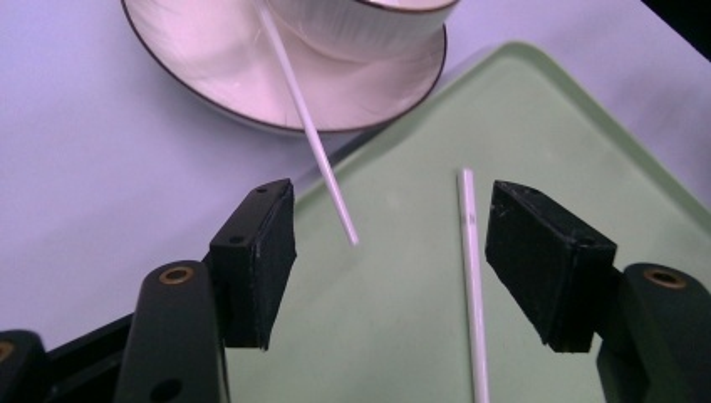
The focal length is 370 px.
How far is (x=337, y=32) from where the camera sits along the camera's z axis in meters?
0.171

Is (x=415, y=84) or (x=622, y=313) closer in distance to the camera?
(x=622, y=313)

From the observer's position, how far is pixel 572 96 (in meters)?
0.280

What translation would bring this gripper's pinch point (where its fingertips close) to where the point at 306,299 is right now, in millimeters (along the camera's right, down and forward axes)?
(-33, 44, 59)

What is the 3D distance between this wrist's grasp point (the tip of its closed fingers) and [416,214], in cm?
9.7

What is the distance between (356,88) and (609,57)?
10.04 inches

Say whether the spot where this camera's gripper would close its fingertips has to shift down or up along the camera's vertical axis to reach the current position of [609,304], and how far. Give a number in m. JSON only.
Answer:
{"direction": "down", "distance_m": 0.018}

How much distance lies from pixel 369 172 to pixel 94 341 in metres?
0.158

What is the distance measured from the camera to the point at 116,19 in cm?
20.0

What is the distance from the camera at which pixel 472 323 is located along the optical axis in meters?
0.189

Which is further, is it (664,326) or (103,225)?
(103,225)

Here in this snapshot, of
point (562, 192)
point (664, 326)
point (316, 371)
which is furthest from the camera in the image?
point (562, 192)

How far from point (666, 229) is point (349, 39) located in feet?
0.862

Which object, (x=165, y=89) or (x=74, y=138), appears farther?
(x=165, y=89)

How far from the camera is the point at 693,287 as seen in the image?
0.064 metres

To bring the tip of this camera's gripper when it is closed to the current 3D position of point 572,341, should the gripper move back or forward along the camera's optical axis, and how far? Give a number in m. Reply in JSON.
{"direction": "back", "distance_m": 0.036}

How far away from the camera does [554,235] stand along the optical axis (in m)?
0.076

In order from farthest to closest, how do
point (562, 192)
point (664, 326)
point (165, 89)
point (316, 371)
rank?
point (562, 192)
point (165, 89)
point (316, 371)
point (664, 326)

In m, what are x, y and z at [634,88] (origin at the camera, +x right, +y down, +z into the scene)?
(0.243, -0.099, 0.314)

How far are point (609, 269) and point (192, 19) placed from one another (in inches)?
8.95

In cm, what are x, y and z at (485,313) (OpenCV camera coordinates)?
(7.0, 6.0, 19.5)

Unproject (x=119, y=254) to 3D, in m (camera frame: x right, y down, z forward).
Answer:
(-0.103, 0.023, 0.158)

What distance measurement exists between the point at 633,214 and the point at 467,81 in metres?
0.152

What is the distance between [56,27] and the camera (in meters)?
0.189

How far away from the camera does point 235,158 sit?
0.621ft

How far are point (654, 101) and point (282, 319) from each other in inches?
14.15

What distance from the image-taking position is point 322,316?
0.170 meters
